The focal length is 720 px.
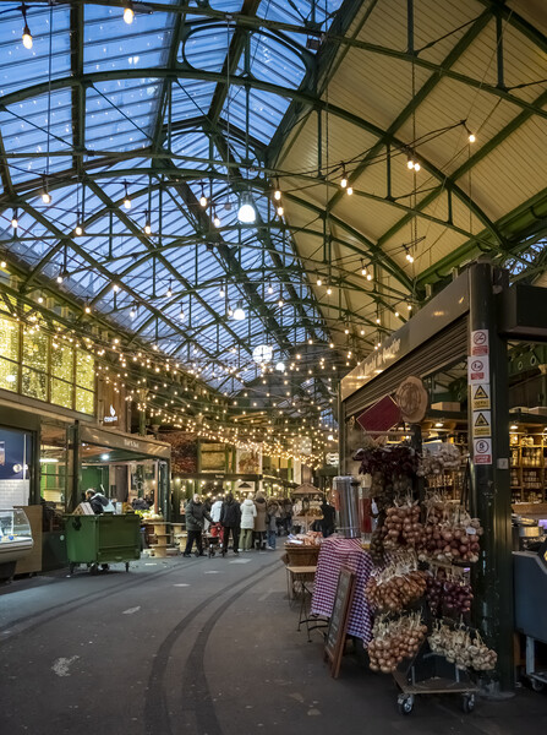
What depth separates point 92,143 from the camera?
15.2 meters

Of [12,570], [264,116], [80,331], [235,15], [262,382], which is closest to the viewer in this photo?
[235,15]

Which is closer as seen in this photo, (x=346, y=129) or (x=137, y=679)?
(x=137, y=679)

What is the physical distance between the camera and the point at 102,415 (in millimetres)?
23938

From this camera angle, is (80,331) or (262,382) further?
(262,382)

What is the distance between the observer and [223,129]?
674 inches

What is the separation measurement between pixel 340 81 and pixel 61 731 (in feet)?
38.0

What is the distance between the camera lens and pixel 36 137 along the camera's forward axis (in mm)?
14445

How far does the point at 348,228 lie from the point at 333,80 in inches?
203

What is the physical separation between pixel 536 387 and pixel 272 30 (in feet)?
40.9

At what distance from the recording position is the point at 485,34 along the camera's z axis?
10.6m

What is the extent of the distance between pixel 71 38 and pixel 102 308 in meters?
12.2

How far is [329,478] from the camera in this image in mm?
35531

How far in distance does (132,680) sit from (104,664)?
694mm

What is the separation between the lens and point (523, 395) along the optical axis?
2098cm

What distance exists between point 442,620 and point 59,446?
13980 millimetres

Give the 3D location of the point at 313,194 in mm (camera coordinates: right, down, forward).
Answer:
(989, -4239, 17734)

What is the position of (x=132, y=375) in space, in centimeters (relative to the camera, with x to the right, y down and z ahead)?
(-519, 29, 2670)

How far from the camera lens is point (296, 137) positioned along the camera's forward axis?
15.7 meters

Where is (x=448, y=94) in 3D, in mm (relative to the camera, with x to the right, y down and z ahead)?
(2903, -4516, 12016)

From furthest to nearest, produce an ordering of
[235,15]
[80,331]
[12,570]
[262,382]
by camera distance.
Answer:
[262,382] → [80,331] → [12,570] → [235,15]

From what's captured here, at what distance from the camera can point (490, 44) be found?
1070cm

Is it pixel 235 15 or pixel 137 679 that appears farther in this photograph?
pixel 235 15
